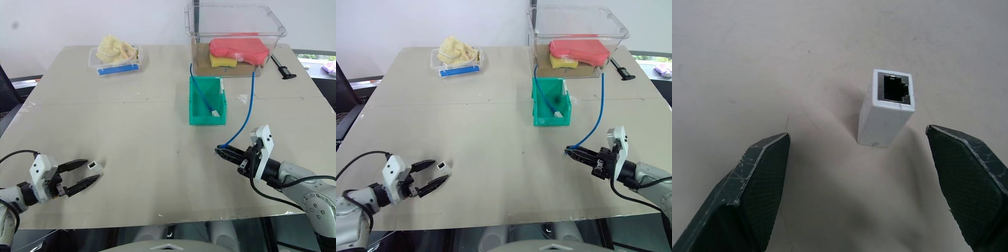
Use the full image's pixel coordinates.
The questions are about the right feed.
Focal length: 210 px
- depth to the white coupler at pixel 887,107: 8.1 cm
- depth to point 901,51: 14.4 cm
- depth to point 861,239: 8.4 cm
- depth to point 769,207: 7.0 cm
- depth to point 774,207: 7.4 cm
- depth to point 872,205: 9.1 cm
